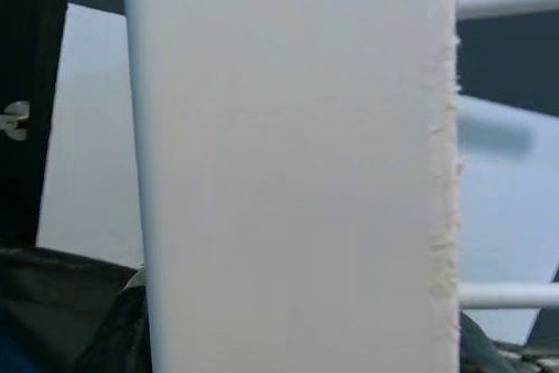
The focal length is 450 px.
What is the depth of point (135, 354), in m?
0.063
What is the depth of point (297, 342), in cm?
5.9
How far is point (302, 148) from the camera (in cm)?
5.7
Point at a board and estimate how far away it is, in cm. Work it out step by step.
Pixel: (294, 214)
Endpoints: (141, 214), (455, 211)
Size in pixels = √((455 − 141)² + (214 − 211)²) = 314 px
Actual size ≈ 4.1 cm
Depth = focal length × actual size / size in pixels = 450 × 4.1 / 314 = 5.9 cm
